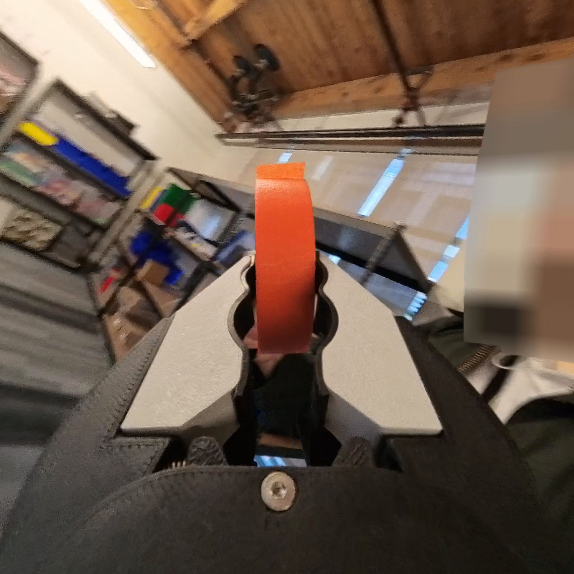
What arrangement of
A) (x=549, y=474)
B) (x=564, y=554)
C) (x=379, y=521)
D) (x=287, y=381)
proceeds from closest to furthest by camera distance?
(x=379, y=521) → (x=564, y=554) → (x=549, y=474) → (x=287, y=381)

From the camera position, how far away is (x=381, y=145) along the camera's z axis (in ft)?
8.287

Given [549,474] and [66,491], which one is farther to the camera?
[549,474]

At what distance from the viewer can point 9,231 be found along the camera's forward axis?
3265 millimetres

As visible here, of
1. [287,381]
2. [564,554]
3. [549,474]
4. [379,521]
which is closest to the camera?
[379,521]

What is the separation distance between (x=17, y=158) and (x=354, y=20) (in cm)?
354.7

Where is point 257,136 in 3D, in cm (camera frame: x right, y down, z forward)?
(-38.0, -193.9, 377.9)

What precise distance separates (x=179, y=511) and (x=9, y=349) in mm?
2600

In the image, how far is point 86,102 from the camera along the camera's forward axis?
325.7cm

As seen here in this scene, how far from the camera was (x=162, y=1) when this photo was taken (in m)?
3.558

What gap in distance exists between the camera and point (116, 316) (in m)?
2.969

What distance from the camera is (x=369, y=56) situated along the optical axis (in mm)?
2635

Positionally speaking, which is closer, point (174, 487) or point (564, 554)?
point (174, 487)

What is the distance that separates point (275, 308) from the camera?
12.6cm

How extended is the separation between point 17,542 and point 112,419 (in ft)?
0.072

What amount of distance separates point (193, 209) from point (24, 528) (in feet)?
12.185

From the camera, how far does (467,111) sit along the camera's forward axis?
2.131 meters

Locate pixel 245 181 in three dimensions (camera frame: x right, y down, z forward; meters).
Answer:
(-0.551, -1.394, 3.900)

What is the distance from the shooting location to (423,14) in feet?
6.803

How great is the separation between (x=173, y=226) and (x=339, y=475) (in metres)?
3.454

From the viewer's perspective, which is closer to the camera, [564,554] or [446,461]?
[446,461]

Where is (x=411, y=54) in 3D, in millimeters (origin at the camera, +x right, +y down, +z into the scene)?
(1010, -1896, 2393)

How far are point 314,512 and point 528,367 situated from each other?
390mm
